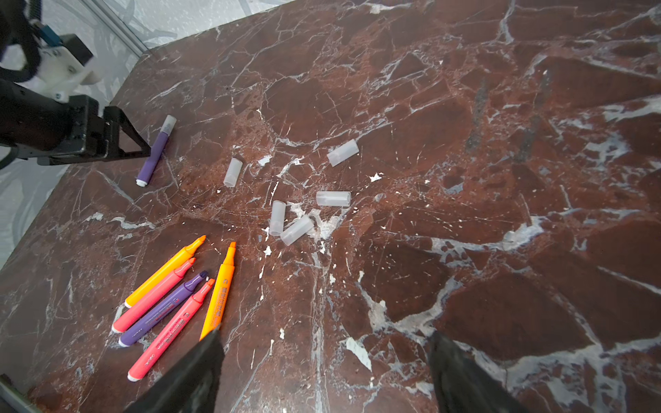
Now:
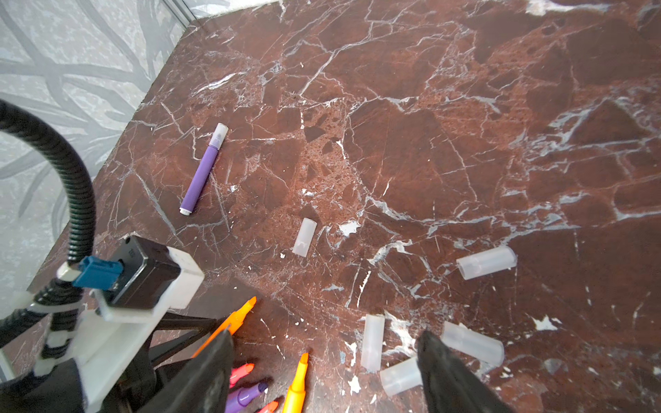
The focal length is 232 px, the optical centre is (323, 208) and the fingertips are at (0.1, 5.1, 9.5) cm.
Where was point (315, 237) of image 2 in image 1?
[241, 172]
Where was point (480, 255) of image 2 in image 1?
[338, 150]
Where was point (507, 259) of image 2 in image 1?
[353, 148]
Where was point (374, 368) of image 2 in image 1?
[277, 232]
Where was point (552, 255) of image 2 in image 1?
[379, 140]
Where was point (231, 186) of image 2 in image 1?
[179, 157]
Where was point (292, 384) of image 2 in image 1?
[224, 261]
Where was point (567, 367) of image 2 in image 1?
[386, 195]
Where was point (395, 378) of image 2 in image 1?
[289, 230]
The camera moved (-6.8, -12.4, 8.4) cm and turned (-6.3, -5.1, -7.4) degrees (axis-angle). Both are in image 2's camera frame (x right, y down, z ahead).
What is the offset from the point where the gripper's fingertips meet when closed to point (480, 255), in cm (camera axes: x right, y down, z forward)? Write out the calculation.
In image 1: (338, 150)
Lens distortion: small
With the camera's turn undone = (338, 150) rotated by (6.3, 5.1, 7.4) degrees = (369, 125)
Parallax in y = 125 − 255 = -130 px
Pixels from centre = 125 − 208 = -83 px
Depth = (focal length × move down − pixels from centre × move ahead) / parallax = (232 × (-12.4) − (-83) × 8.4) / (-130) = (-2876.8 − (-697.2)) / (-130) = -2179.6 / (-130) = 16.8 cm
Right of the camera ≈ 11.4 cm
Down from the camera ≈ 3.2 cm
From the fingertips = (right, down, depth) − fingertips = (11.4, 3.2, 16.8) − (0.1, 5.1, 9.5) = (11.3, -1.9, 7.3) cm
Is that point where the fingertips would close? no
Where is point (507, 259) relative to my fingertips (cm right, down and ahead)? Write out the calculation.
In image 1: (353, 148)
Lens distortion: small
With the camera's turn undone = (353, 148) rotated by (6.3, 5.1, 7.4) degrees = (385, 125)
Parallax in y = 125 − 259 = -134 px
Pixels from centre = 125 − 208 = -83 px
Depth = (focal length × move down − pixels from centre × move ahead) / parallax = (232 × (-12.4) − (-83) × 8.4) / (-134) = (-2876.8 − (-697.2)) / (-134) = -2179.6 / (-134) = 16.3 cm
Right of the camera ≈ 13.0 cm
Down from the camera ≈ 3.4 cm
From the fingertips = (right, down, depth) − fingertips = (13.0, 3.4, 16.3) − (0.1, 5.1, 9.5) = (12.9, -1.7, 6.8) cm
Is that point where the fingertips would close? no
